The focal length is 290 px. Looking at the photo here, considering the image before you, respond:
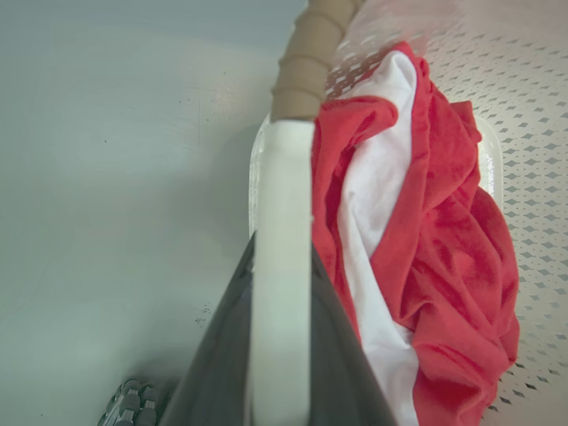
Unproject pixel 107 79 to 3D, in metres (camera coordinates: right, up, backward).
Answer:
(-0.172, 0.130, -0.276)

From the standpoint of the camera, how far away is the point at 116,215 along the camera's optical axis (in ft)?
0.945

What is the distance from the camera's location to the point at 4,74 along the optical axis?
0.252 m

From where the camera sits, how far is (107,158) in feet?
0.934

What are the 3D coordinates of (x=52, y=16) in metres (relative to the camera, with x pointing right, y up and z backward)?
(-0.215, 0.183, -0.256)

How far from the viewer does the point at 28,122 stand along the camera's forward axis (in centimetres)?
26.5

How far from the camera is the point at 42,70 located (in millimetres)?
262

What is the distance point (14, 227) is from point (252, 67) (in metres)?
0.281

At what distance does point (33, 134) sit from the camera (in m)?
0.267

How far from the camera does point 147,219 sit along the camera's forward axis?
295 mm

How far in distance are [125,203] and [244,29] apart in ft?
0.658

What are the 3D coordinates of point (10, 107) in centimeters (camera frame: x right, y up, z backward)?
(-25.9, 10.0, -25.9)

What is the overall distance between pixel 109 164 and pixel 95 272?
113mm

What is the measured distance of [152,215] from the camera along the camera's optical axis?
29.7 cm

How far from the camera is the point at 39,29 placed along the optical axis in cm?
25.5
